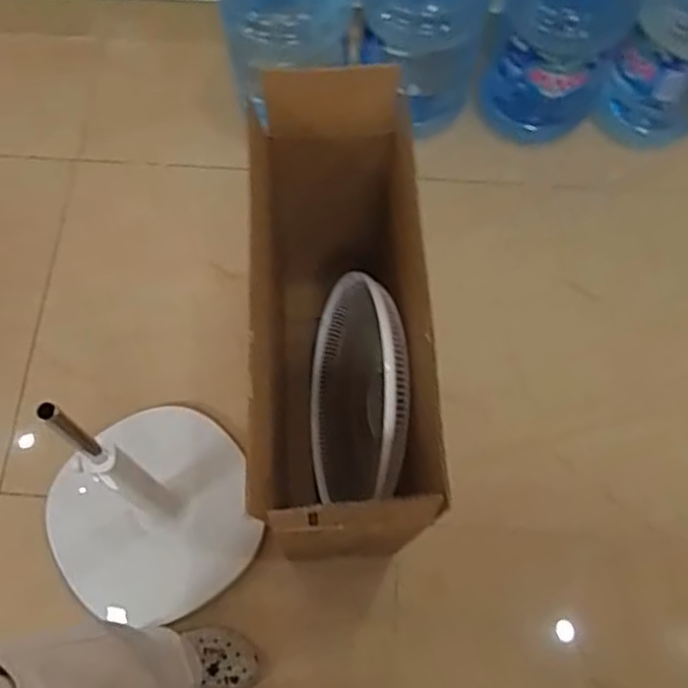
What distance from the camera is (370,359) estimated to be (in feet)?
4.216

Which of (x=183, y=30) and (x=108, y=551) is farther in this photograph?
(x=183, y=30)

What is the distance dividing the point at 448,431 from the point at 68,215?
3.420 ft

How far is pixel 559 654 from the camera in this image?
1.398 metres

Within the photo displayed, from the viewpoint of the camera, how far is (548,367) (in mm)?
1508

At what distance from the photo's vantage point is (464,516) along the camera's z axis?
1.414 metres

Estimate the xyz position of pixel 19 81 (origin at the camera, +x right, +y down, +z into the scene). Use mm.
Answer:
(-818, -661, 1732)

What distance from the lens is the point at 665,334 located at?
1465mm

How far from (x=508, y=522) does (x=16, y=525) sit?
3.189 feet

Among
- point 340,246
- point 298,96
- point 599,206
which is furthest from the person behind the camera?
point 599,206

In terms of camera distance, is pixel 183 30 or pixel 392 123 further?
pixel 183 30

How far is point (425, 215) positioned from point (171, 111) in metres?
0.665

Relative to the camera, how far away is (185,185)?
1.679 meters

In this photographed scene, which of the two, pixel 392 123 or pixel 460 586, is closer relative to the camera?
pixel 392 123

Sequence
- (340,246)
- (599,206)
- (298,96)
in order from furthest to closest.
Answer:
1. (599,206)
2. (340,246)
3. (298,96)

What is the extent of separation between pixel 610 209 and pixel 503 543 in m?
0.767

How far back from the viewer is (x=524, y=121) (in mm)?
1616

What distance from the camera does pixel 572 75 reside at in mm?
1411

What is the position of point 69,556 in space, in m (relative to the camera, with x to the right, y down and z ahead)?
(-0.526, 0.408, 1.294)

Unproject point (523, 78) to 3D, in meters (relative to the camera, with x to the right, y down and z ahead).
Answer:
(0.368, -0.543, 1.449)

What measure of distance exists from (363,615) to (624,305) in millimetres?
848

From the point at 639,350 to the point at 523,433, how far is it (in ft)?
0.966

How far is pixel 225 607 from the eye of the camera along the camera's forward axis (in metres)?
1.281
